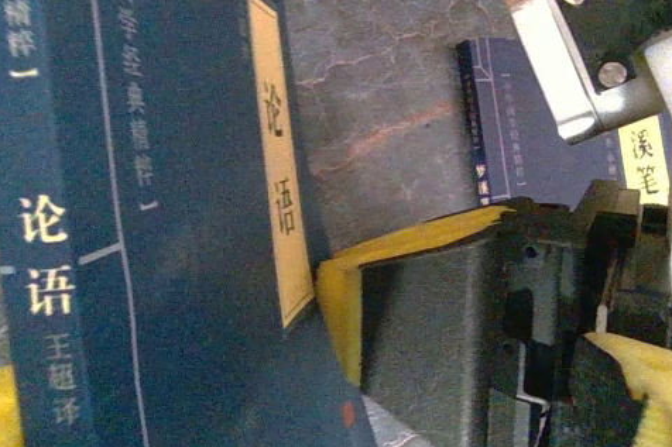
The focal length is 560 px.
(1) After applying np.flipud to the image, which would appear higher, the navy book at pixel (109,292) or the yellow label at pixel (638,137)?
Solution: The navy book.
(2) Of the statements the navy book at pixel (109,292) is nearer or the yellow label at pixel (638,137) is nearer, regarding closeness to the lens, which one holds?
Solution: The navy book is nearer.
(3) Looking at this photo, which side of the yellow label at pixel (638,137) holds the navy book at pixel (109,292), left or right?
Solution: Left.
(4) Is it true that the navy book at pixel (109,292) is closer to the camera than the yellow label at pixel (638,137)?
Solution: Yes.
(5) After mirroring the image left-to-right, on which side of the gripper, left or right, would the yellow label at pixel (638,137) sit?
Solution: Left.
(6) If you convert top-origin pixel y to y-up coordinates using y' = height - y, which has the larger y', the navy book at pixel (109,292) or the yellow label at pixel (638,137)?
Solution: The yellow label.
